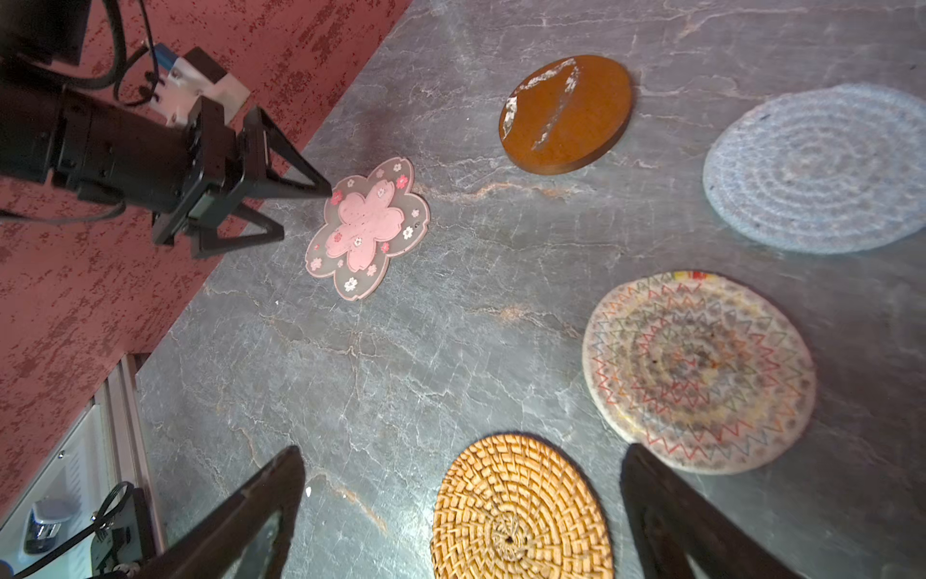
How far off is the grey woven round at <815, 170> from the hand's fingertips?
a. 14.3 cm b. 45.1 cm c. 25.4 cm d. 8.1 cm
c

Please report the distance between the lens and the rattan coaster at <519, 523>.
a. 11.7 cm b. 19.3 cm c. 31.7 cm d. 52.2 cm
b

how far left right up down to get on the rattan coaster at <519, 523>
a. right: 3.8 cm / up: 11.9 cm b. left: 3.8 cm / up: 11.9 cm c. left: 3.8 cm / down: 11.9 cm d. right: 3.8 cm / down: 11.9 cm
d

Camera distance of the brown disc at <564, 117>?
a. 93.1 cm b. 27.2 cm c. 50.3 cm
b

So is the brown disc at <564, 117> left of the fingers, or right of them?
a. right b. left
a

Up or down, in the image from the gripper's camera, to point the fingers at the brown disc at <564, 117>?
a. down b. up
b

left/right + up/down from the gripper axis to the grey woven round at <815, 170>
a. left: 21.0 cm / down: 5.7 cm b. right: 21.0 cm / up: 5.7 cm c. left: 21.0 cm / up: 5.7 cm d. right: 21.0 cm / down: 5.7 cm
b

